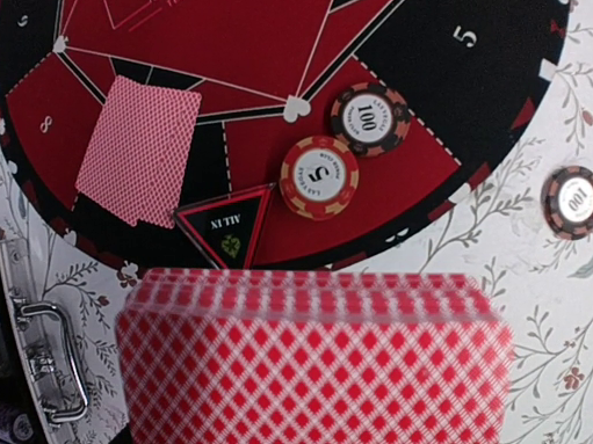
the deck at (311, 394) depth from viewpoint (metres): 0.05
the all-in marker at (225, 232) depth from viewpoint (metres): 0.23
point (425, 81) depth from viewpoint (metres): 0.21
